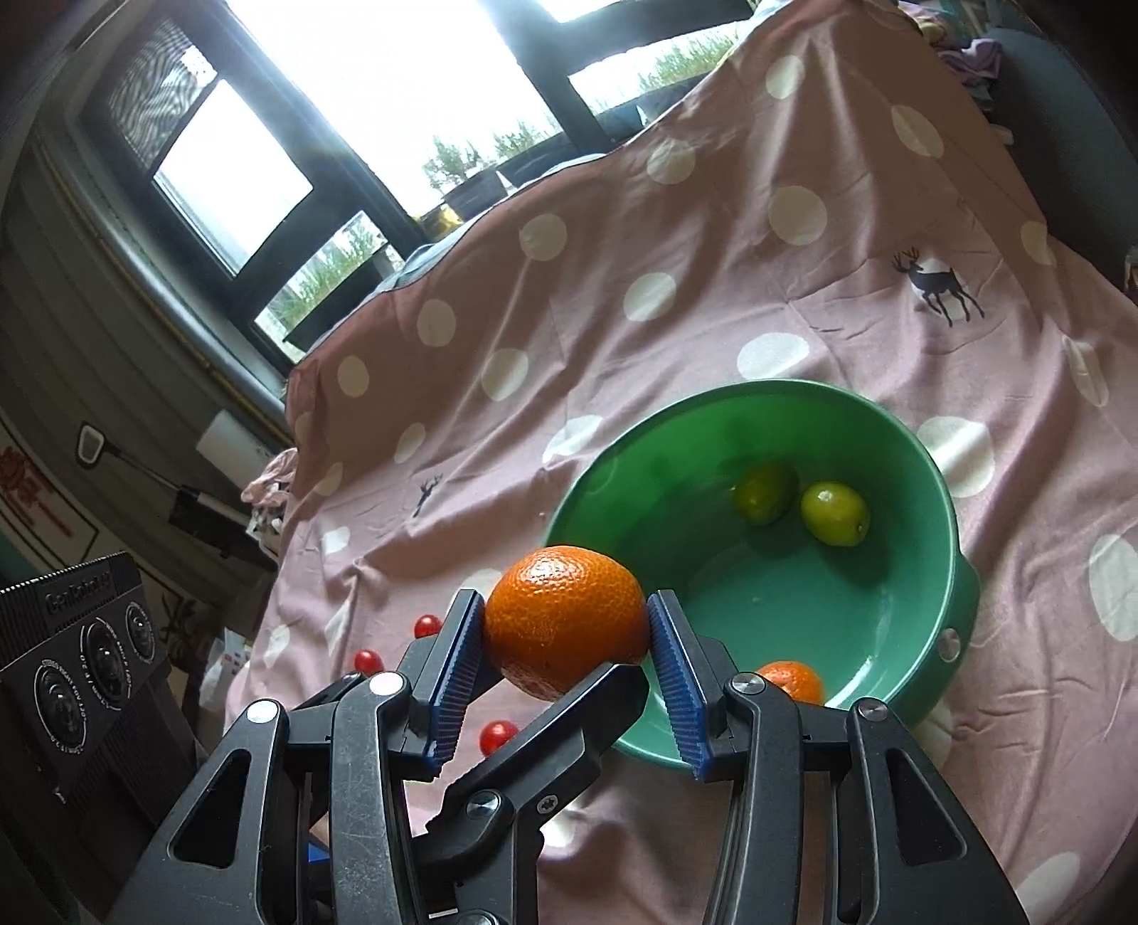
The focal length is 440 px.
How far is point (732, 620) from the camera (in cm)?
23.3
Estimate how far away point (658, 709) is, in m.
0.208
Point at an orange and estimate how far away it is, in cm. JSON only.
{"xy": [567, 608], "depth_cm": 10.2}
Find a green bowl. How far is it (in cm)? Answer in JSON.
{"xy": [883, 615], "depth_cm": 17.8}
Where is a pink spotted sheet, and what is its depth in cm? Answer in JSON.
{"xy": [740, 242], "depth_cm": 40.4}
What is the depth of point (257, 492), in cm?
75.7
